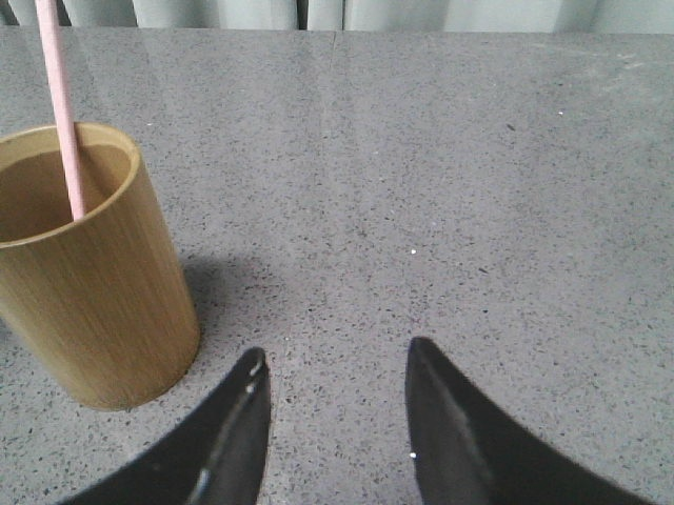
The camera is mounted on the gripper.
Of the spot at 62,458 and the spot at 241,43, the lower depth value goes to the spot at 62,458.
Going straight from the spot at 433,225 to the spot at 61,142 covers 9 inches.
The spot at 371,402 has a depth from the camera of 11 inches.
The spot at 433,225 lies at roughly 15 inches from the camera.
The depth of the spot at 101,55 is 22 inches.
